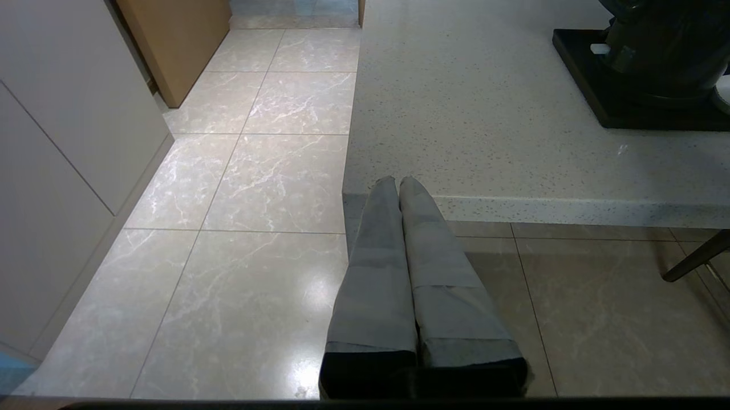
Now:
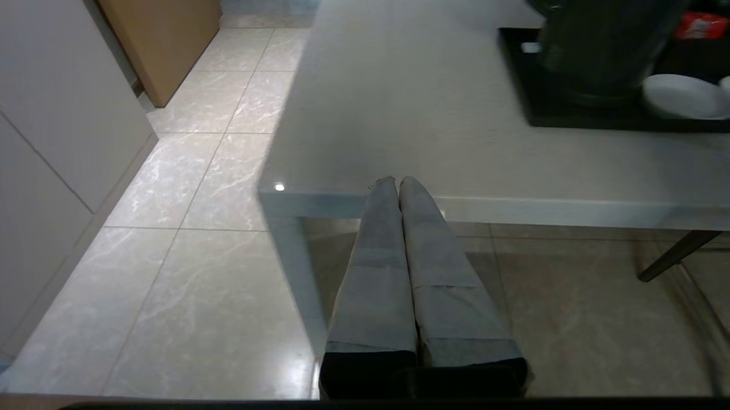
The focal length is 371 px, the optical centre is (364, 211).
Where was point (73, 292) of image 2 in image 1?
[96, 294]
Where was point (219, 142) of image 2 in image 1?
[236, 143]
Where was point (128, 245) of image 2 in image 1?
[149, 247]
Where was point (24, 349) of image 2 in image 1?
[51, 352]
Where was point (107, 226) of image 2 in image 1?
[127, 228]
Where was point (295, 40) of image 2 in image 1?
[306, 40]
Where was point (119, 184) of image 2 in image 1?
[138, 186]
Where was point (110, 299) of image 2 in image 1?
[134, 302]
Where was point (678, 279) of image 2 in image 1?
[704, 280]
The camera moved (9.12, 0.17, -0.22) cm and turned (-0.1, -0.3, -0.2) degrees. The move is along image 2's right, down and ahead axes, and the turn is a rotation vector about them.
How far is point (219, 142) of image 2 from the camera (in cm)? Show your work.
Match in image 1: (236, 143)
Lens distortion: small
With the camera's turn undone = (236, 143) rotated by (0.1, 0.3, 0.2) degrees = (238, 142)
Parallax in x = 238 - 219 = 19 px
Pixels from centre = 238 - 364 = -126 px
Depth = (focal length * move right - pixels from centre * move ahead) / parallax = (371 * 9.12 - (-126) * (-0.22)) / 19 = (3383.52 - 27.72) / 19 = 3355.8 / 19 = 176.6 cm
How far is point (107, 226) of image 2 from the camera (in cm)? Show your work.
Match in image 1: (127, 228)
Lens distortion: small
With the camera's turn undone = (127, 228) rotated by (0.1, 0.3, 0.2) degrees = (130, 226)
Parallax in x = 130 - 107 = 23 px
Pixels from centre = 130 - 364 = -234 px
Depth = (focal length * move right - pixels from centre * move ahead) / parallax = (371 * 9.12 - (-234) * (-0.22)) / 23 = (3383.52 - 51.48) / 23 = 3332.04 / 23 = 144.9 cm
